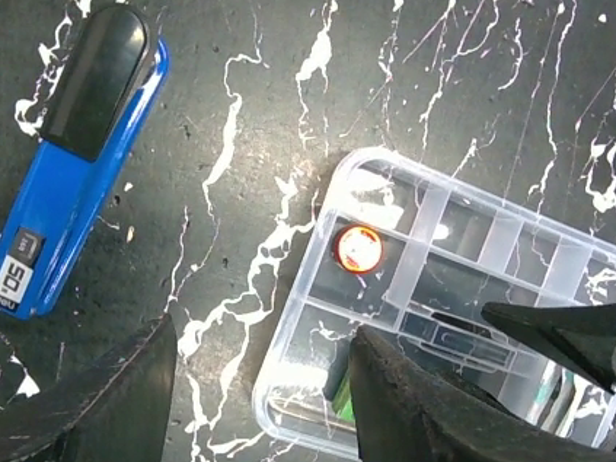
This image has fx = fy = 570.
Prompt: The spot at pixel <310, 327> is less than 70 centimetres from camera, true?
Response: yep

